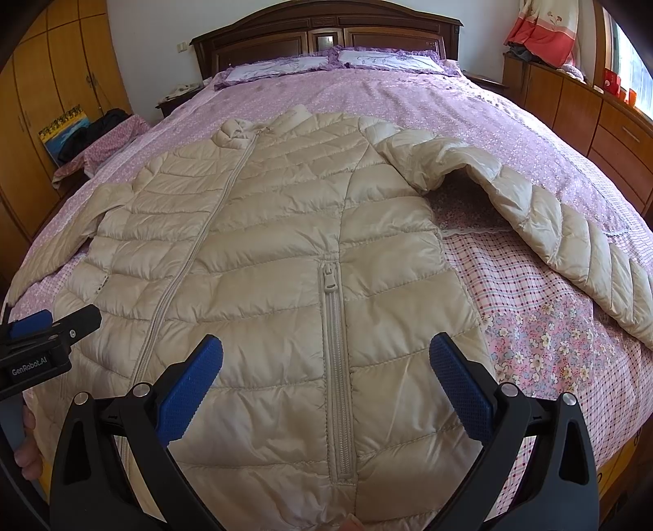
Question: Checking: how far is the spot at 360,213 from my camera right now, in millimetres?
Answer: Close to 200 mm.

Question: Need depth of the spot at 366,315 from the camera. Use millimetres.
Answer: Roughly 143 mm.

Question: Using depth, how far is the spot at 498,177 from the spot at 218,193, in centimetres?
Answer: approx 29 cm

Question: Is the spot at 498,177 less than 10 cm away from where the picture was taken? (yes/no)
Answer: no

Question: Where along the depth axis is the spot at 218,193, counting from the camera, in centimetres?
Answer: I'd estimate 26 cm.

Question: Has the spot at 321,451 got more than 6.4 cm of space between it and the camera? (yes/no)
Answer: yes

